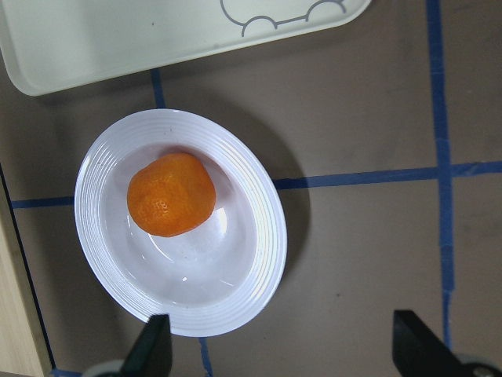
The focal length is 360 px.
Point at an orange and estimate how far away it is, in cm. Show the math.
Location: (171, 194)
Endpoints: (132, 218), (209, 175)
Size in pixels = √((209 - 132)² + (218 - 175)²) = 88 px
True size ≈ 7.5 cm
Depth = focal length · true size / size in pixels = 360 · 7.5 / 88 = 30.7 cm
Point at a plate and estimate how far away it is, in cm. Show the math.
Location: (213, 275)
Endpoints: (96, 139), (263, 306)
Size in pixels = √((263 - 96)² + (306 - 139)²) = 236 px
True size ≈ 22.3 cm
Depth = focal length · true size / size in pixels = 360 · 22.3 / 236 = 34.0 cm
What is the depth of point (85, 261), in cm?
42.8
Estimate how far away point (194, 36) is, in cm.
32.3
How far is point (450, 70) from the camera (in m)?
0.271
